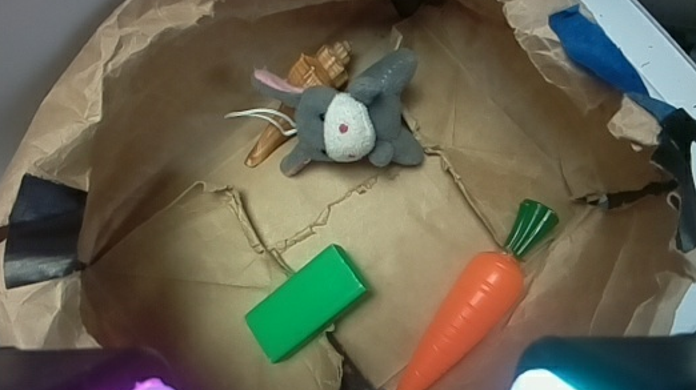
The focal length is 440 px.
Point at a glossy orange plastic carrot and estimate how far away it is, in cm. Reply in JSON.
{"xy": [467, 313], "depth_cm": 22.0}
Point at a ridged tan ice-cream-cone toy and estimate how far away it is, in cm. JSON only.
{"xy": [319, 65], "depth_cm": 23.5}
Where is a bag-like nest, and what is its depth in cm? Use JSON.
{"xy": [143, 72], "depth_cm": 18.6}
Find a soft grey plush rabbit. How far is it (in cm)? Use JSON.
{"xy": [352, 125], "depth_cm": 20.4}
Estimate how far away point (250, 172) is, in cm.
25.5
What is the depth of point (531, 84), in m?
0.244
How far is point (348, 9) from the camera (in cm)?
25.2
